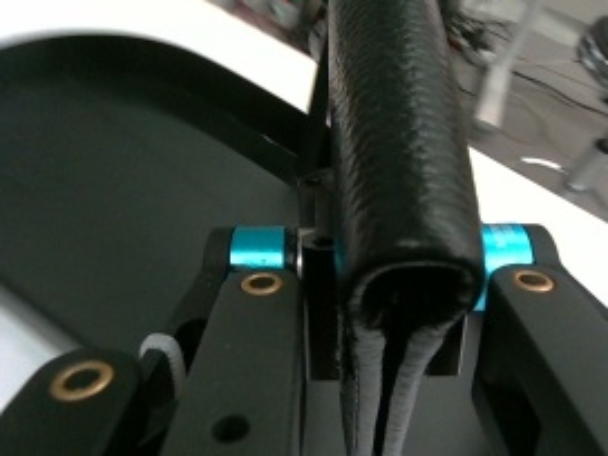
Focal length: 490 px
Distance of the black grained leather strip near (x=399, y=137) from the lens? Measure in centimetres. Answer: It's about 7.5 centimeters away.
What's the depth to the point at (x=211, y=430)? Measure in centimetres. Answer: Maybe 5.0 centimeters.
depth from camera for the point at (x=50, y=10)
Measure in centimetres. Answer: Approximately 31.3 centimeters.
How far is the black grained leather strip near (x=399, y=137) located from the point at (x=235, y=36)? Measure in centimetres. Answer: Close to 30.4 centimeters.
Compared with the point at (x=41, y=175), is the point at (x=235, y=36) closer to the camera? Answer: no
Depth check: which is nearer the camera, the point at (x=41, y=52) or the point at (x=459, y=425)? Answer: The point at (x=459, y=425) is closer.
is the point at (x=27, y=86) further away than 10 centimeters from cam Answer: yes
